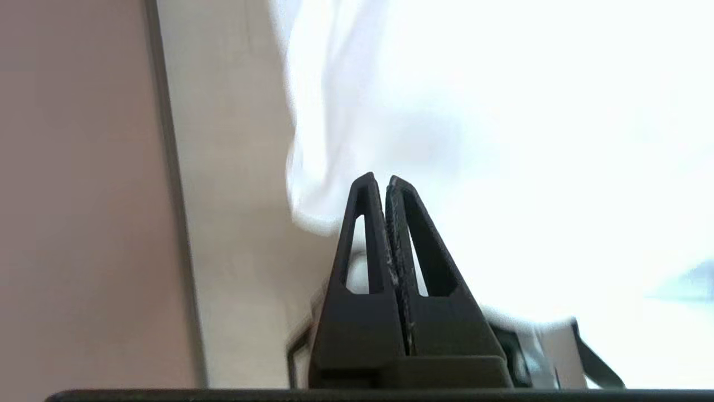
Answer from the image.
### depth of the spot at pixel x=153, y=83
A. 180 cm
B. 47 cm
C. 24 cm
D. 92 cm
D

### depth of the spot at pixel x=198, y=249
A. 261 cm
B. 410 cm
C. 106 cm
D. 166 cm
C

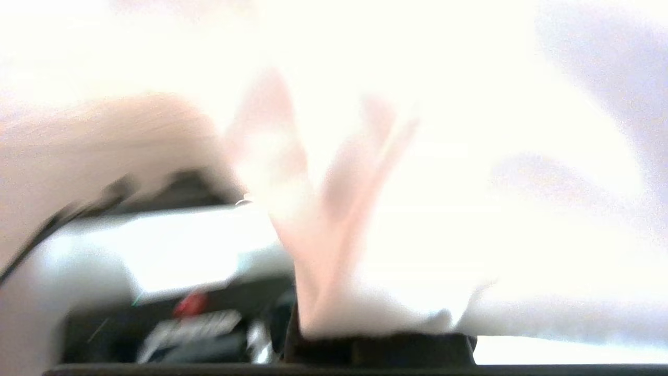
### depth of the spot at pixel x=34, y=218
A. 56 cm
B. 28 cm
A

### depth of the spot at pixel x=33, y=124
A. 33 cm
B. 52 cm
B

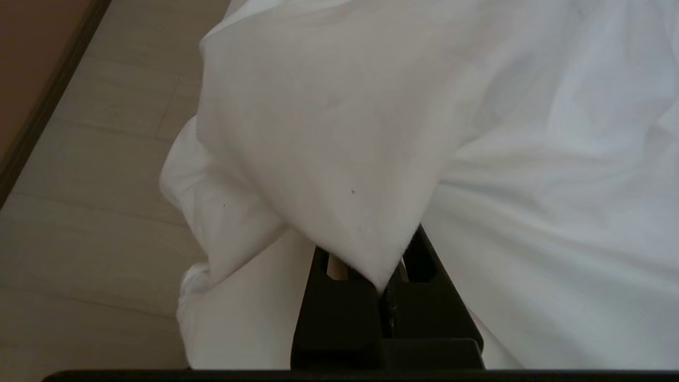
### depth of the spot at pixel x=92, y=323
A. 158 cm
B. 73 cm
B

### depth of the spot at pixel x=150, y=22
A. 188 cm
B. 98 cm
B

